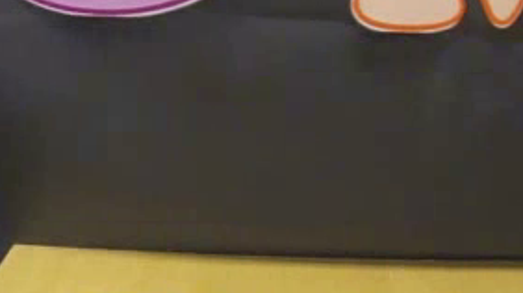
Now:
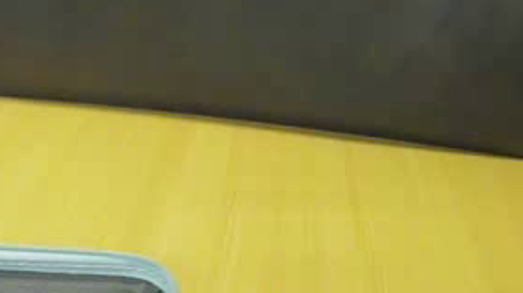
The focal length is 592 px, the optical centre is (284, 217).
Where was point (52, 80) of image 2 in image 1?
[233, 232]
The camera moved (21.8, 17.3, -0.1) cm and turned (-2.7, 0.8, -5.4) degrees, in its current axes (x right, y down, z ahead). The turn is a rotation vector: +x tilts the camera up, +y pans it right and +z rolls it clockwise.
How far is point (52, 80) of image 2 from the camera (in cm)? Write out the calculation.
In image 1: (233, 232)
Lens distortion: too large to triangulate
Depth by eye ≈ 67.6 cm
